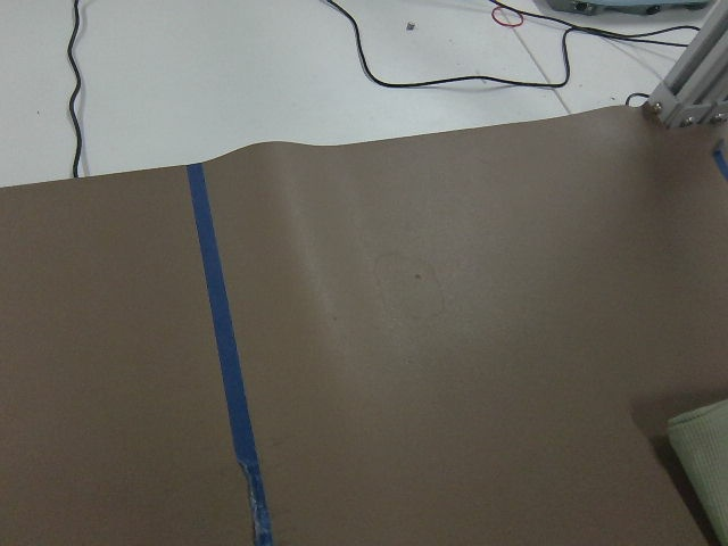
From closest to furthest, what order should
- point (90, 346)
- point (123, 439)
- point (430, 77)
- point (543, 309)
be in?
point (123, 439)
point (90, 346)
point (543, 309)
point (430, 77)

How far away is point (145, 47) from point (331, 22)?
0.212 meters

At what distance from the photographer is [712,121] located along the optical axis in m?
0.438

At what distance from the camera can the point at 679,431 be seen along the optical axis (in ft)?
0.962

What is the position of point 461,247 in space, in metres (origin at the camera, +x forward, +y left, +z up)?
(0.347, -0.063, 0.019)

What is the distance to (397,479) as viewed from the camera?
266 millimetres

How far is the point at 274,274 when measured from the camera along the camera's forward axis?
0.318 m

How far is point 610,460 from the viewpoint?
28.5cm

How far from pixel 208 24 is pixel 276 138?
0.613 ft

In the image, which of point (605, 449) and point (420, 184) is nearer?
point (605, 449)

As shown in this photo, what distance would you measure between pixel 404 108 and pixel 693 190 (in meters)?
0.288

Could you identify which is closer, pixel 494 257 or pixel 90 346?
pixel 90 346

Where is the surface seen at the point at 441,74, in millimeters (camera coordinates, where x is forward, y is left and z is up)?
(603, -88, 230)

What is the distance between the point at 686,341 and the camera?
0.331 meters

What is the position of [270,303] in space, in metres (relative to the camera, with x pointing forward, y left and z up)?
(0.308, 0.055, -0.016)

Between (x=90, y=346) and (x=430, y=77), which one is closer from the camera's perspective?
(x=90, y=346)

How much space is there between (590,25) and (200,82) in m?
0.504

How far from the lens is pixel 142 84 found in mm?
532

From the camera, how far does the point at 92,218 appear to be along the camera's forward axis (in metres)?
0.322

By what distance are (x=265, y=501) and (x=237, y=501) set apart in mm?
13

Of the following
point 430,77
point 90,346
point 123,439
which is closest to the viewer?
point 123,439

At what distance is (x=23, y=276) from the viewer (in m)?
0.297

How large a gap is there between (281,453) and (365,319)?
0.089 m
